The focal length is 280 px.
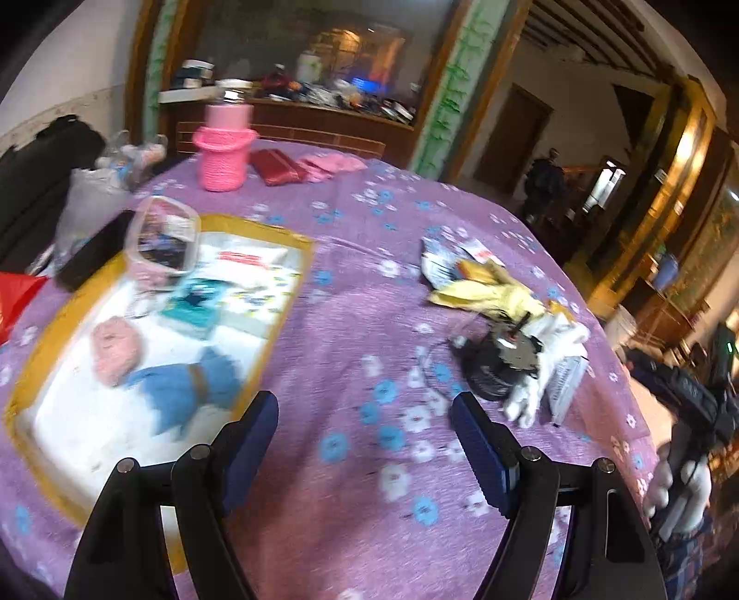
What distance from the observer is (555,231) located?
255.0cm

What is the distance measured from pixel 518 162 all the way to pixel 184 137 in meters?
4.924

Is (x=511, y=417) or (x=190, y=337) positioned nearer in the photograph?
(x=190, y=337)

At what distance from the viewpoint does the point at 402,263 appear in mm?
354

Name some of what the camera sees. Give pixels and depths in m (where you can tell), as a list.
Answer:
- red pouch (277, 166): 0.446 m
- dark round gadget (494, 369): 0.227 m
- pink knit ball (116, 351)
- yellow-rimmed box (305, 259): 0.265 m
- pink bottle (224, 153): 0.333 m
- yellow rag (485, 291): 0.313 m

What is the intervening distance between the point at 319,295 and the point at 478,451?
0.215 meters

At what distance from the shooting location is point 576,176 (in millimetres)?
2394

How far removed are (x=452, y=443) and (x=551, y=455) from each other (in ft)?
0.391

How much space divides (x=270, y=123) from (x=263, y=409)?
1242 millimetres

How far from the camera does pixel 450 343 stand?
284 millimetres

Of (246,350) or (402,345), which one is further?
(402,345)

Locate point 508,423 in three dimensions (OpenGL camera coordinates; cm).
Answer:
(13.7, -10.0, -23.3)

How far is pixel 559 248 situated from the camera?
227.1 centimetres

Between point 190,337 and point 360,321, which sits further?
point 360,321

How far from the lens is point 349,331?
0.254m

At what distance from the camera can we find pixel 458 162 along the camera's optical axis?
1.174m

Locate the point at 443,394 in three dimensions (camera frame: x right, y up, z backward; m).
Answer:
(0.069, -0.067, -0.237)

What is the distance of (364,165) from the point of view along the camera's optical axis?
1.933 ft
